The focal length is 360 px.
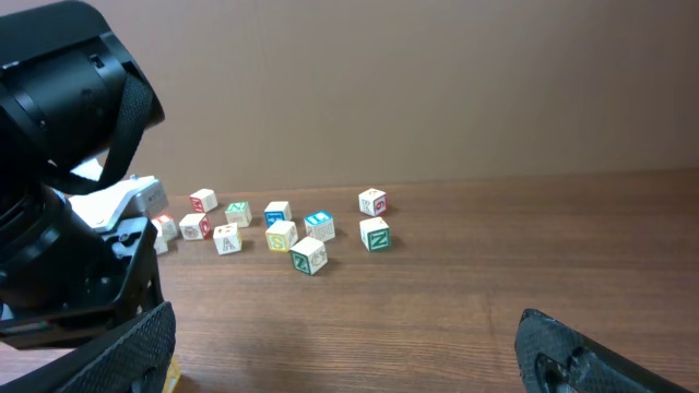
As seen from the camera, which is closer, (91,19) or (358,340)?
(91,19)

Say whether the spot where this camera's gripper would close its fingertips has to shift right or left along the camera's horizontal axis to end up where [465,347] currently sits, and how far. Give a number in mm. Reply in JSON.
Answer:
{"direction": "right", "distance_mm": 103}

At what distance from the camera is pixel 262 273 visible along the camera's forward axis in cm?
43.3

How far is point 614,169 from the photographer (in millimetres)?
578

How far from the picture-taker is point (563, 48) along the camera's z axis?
1.682 feet

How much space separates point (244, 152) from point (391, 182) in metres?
0.28

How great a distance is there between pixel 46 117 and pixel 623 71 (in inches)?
26.20

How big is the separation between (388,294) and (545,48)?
429 millimetres

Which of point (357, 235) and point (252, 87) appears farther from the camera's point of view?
point (252, 87)

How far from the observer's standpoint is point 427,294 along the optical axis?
0.37 metres

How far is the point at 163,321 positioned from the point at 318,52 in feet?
1.76

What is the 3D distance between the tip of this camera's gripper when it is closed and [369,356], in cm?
23.7

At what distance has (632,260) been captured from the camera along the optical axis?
0.38 metres

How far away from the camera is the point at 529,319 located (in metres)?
0.09

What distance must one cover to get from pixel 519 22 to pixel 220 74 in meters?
0.47

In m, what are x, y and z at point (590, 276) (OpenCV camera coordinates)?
(0.253, 0.084, 0.363)

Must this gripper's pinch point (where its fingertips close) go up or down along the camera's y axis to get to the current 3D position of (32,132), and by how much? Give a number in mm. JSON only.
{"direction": "up", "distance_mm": 63}

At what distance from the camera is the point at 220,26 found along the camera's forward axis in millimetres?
560

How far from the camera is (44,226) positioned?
0.18 metres

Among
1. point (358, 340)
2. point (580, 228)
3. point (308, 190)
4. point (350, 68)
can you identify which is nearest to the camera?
point (358, 340)

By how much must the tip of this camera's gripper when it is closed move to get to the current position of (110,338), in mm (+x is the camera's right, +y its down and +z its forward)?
(-49, -5, -22)

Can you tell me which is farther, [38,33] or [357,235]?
[357,235]

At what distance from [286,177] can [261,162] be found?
5.4 cm

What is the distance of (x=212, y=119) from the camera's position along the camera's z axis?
2.069 ft

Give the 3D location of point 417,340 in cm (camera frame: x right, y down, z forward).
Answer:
(6.4, 12.9, 31.6)

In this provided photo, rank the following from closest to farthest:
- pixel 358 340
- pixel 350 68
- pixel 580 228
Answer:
pixel 358 340
pixel 580 228
pixel 350 68

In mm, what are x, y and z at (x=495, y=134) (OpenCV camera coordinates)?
(244, -100, 579)
